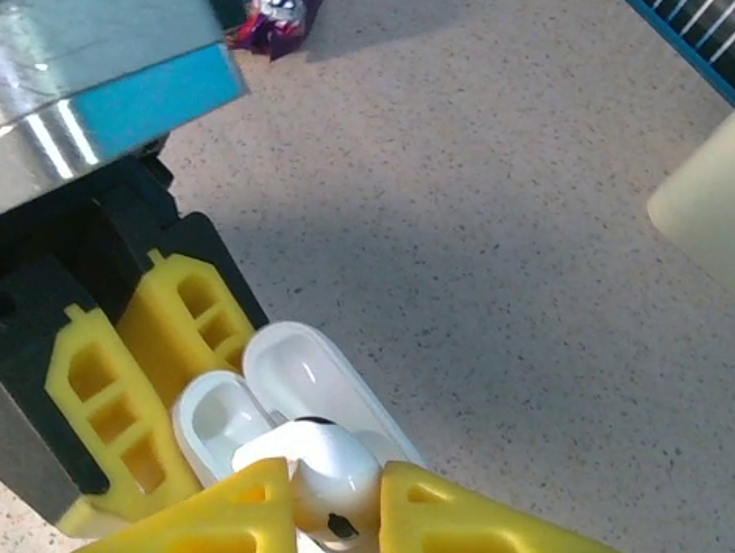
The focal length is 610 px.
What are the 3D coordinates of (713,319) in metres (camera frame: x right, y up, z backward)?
(0.239, -0.030, -0.435)

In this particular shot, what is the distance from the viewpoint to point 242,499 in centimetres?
7.9

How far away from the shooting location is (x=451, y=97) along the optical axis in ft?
1.57

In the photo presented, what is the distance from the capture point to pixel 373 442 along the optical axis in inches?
5.57

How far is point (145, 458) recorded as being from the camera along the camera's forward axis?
0.434 ft

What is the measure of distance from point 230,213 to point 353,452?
33.5cm

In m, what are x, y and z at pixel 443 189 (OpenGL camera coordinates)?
(0.054, 0.062, -0.442)

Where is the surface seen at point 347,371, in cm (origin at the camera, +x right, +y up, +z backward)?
(-0.5, -2.2, -14.2)

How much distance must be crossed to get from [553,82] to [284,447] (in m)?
0.48

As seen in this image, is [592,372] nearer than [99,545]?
No

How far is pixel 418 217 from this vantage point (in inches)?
16.86

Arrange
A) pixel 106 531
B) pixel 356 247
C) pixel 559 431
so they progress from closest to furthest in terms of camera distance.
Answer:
pixel 106 531, pixel 559 431, pixel 356 247

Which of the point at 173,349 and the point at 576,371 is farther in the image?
the point at 576,371

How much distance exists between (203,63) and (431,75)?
419 mm

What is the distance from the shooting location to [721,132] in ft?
1.30

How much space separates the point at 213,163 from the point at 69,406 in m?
0.32

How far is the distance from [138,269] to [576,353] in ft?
1.08

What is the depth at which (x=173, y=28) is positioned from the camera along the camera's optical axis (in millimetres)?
90

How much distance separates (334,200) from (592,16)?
1.015 ft

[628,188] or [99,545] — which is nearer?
[99,545]

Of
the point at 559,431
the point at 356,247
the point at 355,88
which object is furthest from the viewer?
the point at 355,88

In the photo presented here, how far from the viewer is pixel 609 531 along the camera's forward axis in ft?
1.19

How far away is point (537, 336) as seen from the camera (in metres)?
0.41
